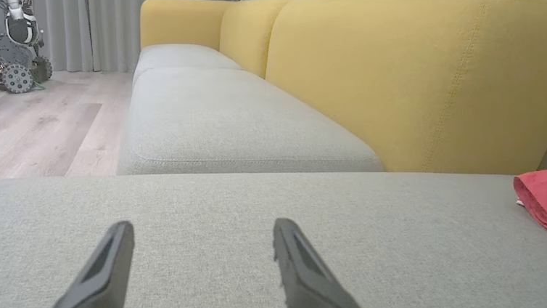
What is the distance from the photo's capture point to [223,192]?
0.457 meters

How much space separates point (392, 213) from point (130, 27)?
139.31 inches

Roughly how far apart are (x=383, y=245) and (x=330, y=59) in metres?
0.868

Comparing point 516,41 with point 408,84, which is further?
point 408,84

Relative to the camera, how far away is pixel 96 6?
3.224 metres

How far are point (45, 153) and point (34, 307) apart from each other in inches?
55.92

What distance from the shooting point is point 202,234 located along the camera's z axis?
13.90 inches

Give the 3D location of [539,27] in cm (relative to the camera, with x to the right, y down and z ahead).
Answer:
(46.6, -22.1, 74.3)

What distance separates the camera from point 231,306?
269mm

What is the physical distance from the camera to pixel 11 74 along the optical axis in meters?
2.298

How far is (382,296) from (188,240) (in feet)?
0.596

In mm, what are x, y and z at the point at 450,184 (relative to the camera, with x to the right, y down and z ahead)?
(263, 49, 594)

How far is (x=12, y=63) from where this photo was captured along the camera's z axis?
2.352 m

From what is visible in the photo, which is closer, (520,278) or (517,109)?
(520,278)

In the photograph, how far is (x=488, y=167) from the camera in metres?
0.827

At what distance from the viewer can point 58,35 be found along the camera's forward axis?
10.406 feet

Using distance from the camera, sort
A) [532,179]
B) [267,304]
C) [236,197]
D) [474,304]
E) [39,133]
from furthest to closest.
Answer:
[39,133]
[532,179]
[236,197]
[474,304]
[267,304]

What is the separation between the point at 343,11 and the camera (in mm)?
1150

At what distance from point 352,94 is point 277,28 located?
720 mm

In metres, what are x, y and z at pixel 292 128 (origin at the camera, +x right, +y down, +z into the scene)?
(0.040, -0.056, 0.837)

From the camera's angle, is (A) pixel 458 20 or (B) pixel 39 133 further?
(B) pixel 39 133

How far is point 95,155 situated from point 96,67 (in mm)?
2326

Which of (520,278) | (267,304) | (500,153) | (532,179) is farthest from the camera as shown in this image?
(500,153)
